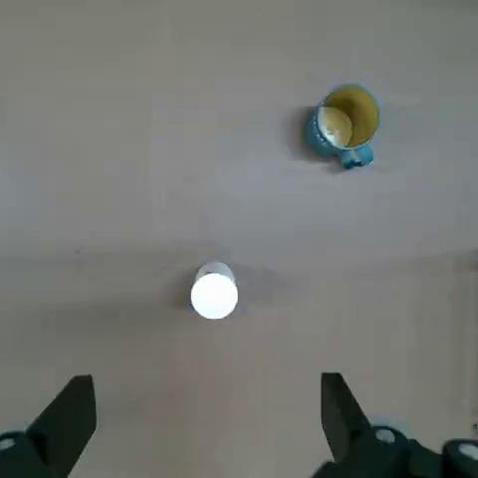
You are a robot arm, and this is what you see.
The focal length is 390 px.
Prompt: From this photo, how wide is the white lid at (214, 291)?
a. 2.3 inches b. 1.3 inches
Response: a.

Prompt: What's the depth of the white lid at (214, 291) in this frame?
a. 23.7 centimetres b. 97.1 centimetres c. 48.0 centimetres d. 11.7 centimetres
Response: c.

